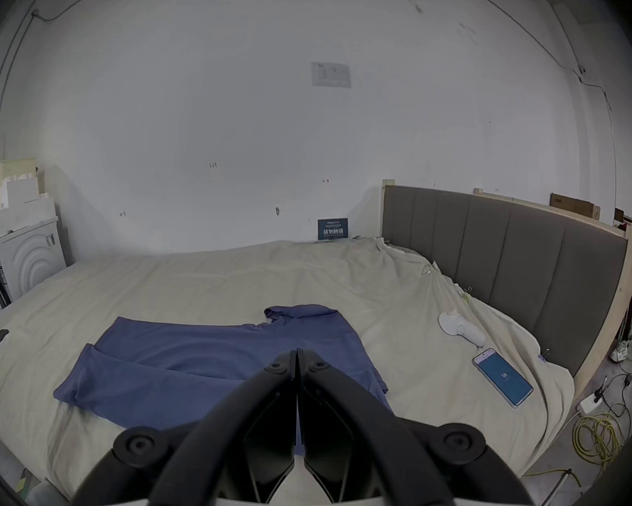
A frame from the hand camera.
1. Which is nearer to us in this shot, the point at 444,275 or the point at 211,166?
point at 444,275
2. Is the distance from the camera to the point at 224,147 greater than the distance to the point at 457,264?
yes
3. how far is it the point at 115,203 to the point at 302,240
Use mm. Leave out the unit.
1225
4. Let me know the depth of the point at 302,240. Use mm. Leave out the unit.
1289
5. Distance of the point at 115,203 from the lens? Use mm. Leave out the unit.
1002
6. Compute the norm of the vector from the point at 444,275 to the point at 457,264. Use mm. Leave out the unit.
58
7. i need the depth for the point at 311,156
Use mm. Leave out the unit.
1158
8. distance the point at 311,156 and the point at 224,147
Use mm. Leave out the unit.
483
